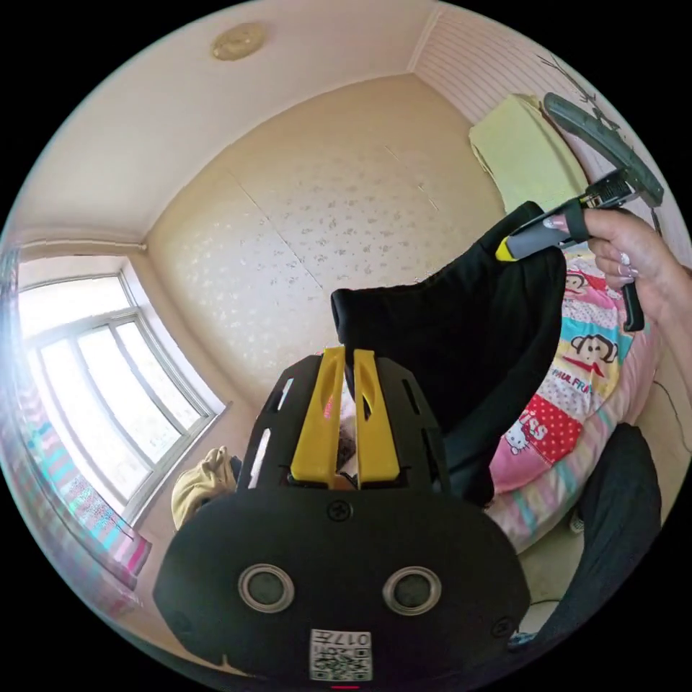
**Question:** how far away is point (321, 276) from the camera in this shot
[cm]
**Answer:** Approximately 178.8 centimetres.

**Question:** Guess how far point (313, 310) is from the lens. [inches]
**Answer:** Around 74.3 inches.

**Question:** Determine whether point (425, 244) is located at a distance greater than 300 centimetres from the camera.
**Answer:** nope

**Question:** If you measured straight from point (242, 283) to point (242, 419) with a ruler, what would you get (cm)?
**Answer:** About 136.5 centimetres, straight-line.

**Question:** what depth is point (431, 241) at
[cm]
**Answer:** It's about 166.2 centimetres away.

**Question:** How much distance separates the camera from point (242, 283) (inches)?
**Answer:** The depth is 70.2 inches.

